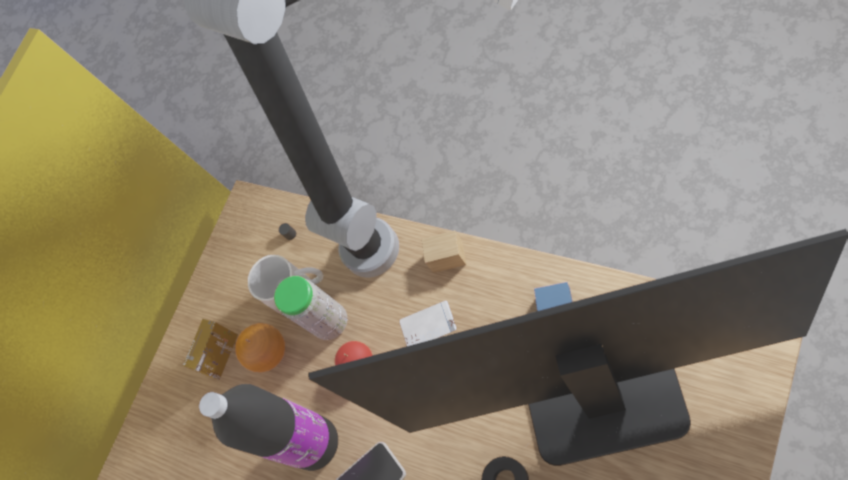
Depth estimate for the jar at pixel (x=310, y=307), please.
Answer:
1.23 meters
Tell me how far into the scene the card at pixel (x=428, y=324) sits, measured from the camera.
Answer:
1.30 meters
What's nearer the camera in this picture, the surface at (x=272, y=292) or the surface at (x=693, y=262)?
Answer:
The surface at (x=272, y=292)
What's the 3D distance the surface at (x=272, y=292) to the surface at (x=294, y=12)?
Answer:
1.49 meters
whats closer to the camera the bottle at pixel (x=271, y=427) or the surface at (x=225, y=117)
Answer:
The bottle at pixel (x=271, y=427)
Distance of the monitor at pixel (x=579, y=344) from the lens?
Answer:
0.92 meters
